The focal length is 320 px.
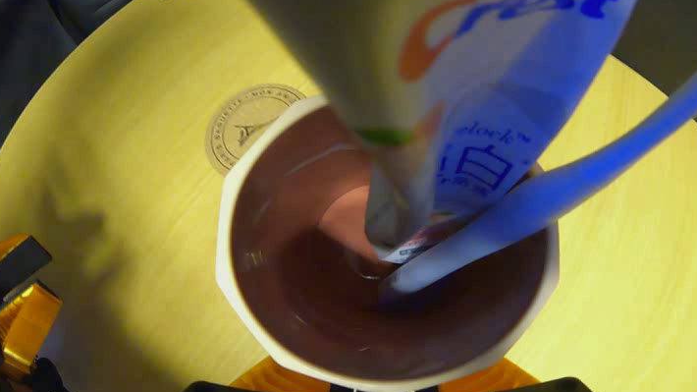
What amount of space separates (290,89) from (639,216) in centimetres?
32.7

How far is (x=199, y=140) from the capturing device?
0.789 feet

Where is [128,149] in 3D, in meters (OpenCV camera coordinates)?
(-0.216, -0.046, 0.249)

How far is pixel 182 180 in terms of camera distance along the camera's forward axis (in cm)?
23.1

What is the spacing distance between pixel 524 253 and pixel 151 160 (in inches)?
11.18

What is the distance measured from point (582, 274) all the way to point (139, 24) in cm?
63.1

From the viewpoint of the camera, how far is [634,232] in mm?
179

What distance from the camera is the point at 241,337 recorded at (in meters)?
0.191

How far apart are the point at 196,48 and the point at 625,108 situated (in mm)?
456

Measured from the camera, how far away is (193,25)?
0.989ft

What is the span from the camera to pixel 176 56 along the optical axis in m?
0.283

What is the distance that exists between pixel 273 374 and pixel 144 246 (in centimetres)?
19.8

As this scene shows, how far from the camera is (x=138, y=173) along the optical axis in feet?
0.784

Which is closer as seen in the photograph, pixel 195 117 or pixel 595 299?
pixel 595 299

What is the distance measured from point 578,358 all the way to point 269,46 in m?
0.405

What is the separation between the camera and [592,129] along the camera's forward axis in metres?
0.209

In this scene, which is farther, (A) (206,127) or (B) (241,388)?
(A) (206,127)

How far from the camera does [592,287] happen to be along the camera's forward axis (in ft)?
0.572

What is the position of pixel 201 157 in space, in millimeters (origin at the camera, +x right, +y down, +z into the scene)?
(-120, -33, 235)

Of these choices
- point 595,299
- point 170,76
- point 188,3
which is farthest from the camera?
point 188,3

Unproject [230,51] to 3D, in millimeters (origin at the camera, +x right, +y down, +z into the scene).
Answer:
(-123, -160, 270)

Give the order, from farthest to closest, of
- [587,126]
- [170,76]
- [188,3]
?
1. [188,3]
2. [170,76]
3. [587,126]

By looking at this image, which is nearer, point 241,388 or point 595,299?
point 241,388
